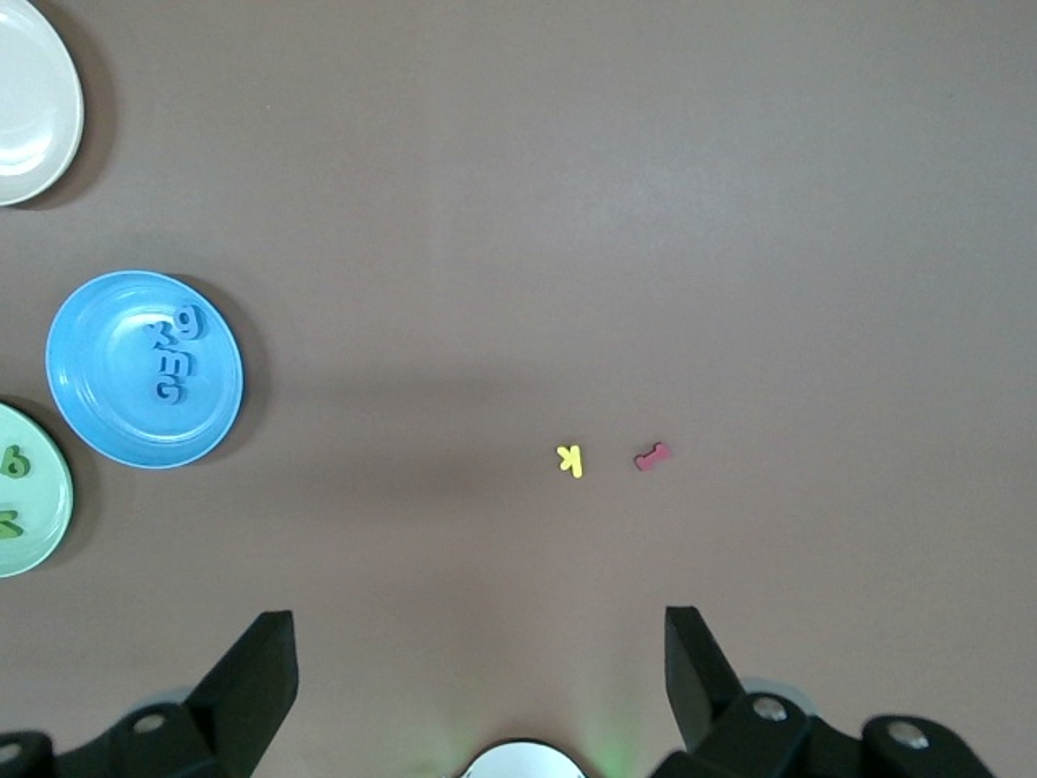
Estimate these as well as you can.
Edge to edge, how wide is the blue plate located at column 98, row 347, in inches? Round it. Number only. 8
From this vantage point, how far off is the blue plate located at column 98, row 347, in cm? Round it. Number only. 62
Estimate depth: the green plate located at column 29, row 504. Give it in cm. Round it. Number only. 66
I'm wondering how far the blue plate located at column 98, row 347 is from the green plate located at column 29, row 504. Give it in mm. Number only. 195
